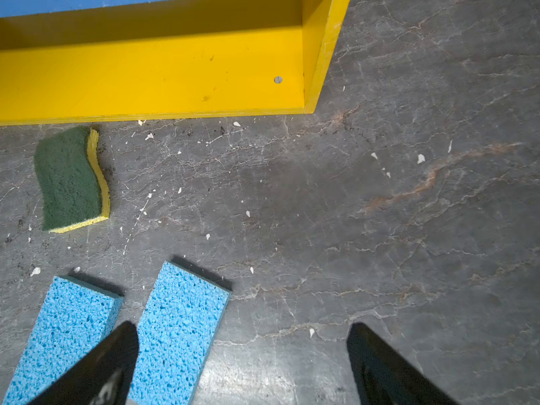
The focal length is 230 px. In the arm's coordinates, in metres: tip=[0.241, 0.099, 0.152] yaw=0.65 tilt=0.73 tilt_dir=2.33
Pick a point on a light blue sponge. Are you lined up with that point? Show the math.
Light blue sponge: pixel (180, 323)
Going straight down, the gripper lands at: (262, 293)
Offset right in the image ≈ -0.079 m
Offset up in the image ≈ -0.025 m
Image right, in the arm's axes = (cos(yaw), sin(yaw)) = (cos(0.65), sin(0.65)) = (0.796, 0.605)
Image up, in the arm's axes = (-sin(yaw), cos(yaw)) = (-0.605, 0.796)
Move = offset right × image right + offset up × image up = -0.079 × (0.796, 0.605) + (-0.025) × (-0.605, 0.796) = (-0.048, -0.068) m
Target = tip + move = (0.241, 0.099) + (-0.048, -0.068) = (0.193, 0.031) m
Length of the move = √((-0.048)² + (-0.068)²) = 0.083 m
Lined up (within 0.02 m)? 0.083 ≥ 0.02, so no
